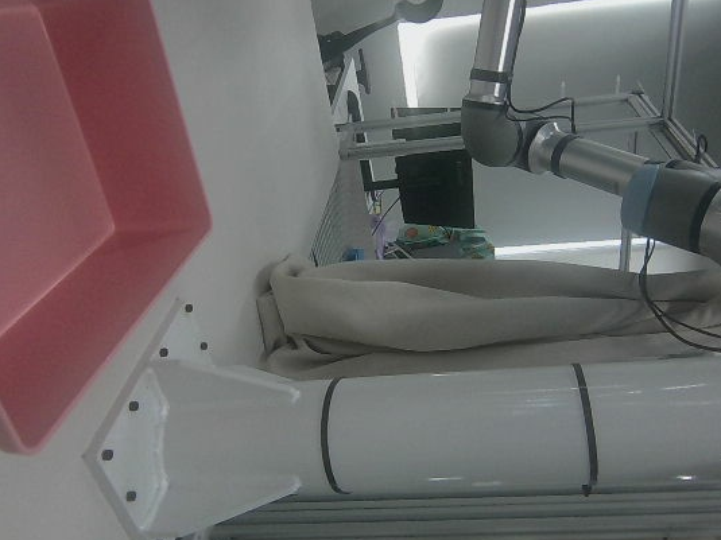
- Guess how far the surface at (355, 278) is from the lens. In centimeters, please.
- 107.5 cm
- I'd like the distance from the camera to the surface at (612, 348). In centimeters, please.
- 99.4 cm
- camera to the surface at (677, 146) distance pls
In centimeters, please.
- 151.6 cm
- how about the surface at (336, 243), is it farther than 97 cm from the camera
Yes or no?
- Yes
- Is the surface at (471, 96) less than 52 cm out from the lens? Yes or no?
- No
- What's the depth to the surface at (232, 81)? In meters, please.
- 1.006 m
